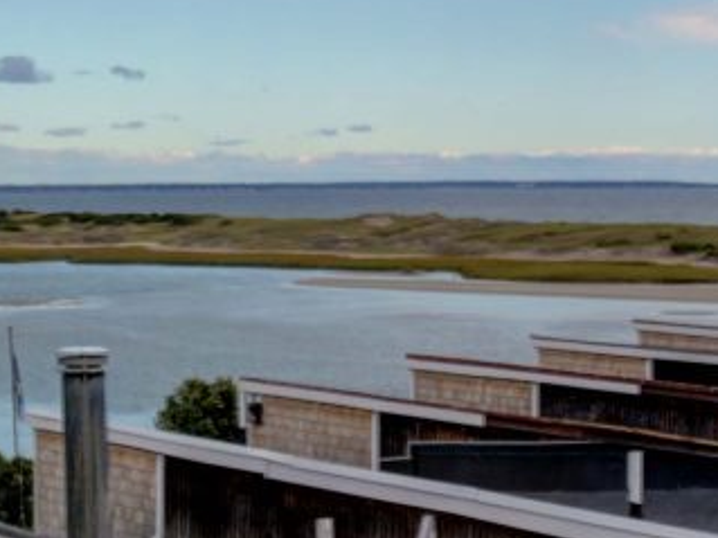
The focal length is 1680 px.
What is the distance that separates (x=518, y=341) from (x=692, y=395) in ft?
163

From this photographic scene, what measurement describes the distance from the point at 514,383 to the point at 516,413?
104cm

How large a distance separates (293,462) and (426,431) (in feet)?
18.9

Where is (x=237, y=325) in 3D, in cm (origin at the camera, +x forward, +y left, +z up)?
(7947, 563, -259)

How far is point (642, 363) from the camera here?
24128 mm

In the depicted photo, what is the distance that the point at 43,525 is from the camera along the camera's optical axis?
16936 millimetres

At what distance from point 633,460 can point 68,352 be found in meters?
6.70

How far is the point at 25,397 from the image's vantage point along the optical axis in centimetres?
5747

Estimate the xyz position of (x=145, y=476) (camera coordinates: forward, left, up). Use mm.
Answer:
(14127, 1750, -1695)

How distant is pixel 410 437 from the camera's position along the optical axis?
18995 mm

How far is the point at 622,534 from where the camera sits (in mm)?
11154

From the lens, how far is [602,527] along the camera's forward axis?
36.9 ft

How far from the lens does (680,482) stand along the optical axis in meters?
14.7

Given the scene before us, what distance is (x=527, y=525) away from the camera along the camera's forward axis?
1169 centimetres

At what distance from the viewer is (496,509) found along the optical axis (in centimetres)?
1184

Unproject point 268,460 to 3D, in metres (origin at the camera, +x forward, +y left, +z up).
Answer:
(13.23, 0.69, -1.47)
